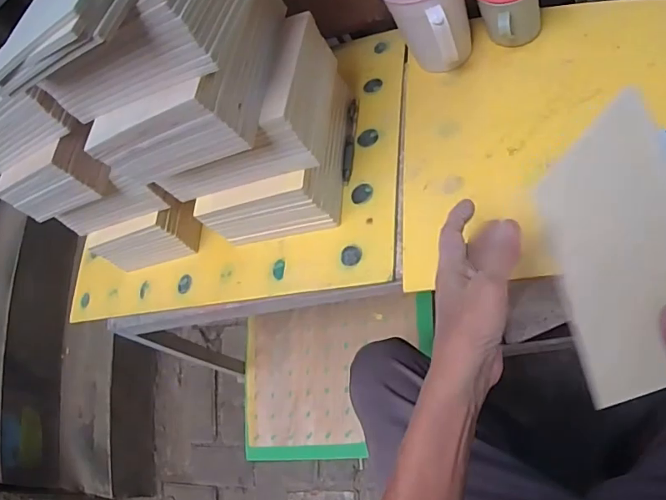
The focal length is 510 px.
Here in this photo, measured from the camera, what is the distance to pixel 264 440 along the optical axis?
0.936 m

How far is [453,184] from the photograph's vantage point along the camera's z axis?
1.828 feet

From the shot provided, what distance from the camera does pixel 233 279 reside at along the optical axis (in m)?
0.652

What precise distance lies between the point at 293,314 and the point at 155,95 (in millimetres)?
660

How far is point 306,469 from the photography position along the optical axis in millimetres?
1099

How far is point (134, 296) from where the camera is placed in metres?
0.728

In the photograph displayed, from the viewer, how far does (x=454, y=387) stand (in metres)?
0.345

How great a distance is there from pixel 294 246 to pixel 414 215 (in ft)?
0.503

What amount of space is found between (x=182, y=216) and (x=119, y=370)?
2.454 feet

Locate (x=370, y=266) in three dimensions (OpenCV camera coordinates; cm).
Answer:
(4.2, 1.8, 56.7)

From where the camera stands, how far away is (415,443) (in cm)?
34.7

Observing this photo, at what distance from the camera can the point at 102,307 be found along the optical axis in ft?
2.492

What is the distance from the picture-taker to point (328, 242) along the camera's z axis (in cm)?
60.3

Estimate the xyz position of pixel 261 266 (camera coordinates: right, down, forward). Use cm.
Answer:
(-8.9, 1.9, 63.6)

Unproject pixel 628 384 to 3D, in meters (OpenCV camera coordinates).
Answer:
(0.208, 0.097, 0.312)

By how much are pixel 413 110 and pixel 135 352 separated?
0.979 meters

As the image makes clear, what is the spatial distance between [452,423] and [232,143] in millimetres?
307
